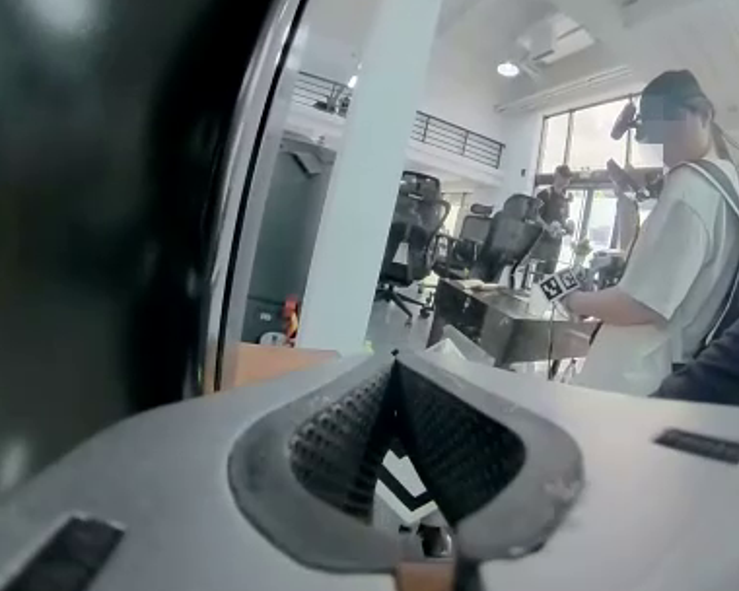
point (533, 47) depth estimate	397 centimeters.
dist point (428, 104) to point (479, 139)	166 centimeters.
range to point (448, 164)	652 centimeters.
